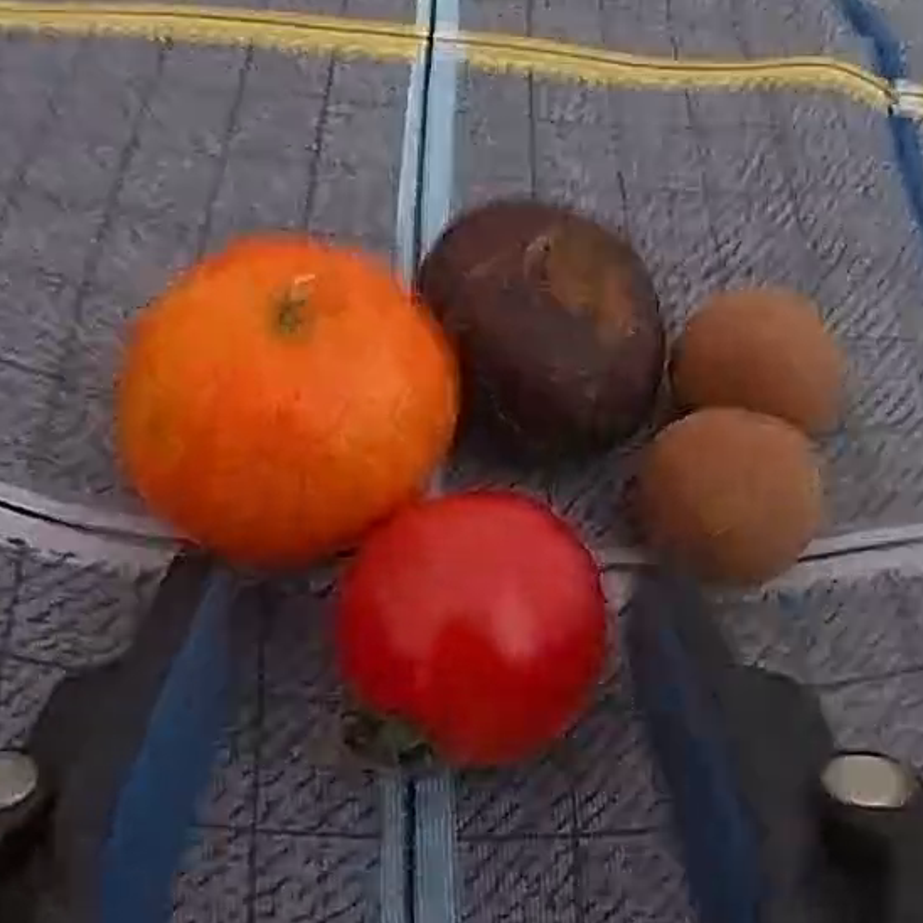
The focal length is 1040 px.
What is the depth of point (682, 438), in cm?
13.1
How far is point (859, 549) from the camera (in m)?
0.143
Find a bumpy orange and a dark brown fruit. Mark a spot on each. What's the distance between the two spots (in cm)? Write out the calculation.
Bumpy orange: pixel (288, 394), depth ~ 11.3 cm
Dark brown fruit: pixel (541, 295), depth ~ 13.5 cm
Gap across the image ~ 3.2 cm
Depth gap = 13.5 - 11.3 = 2.2 cm
Distance = sqrt(gap across the image**2 + depth gap**2) = sqrt(3.2**2 + 2.2**2) = 3.9 cm
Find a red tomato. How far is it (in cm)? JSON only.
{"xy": [465, 622], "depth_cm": 10.4}
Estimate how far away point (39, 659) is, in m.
0.118
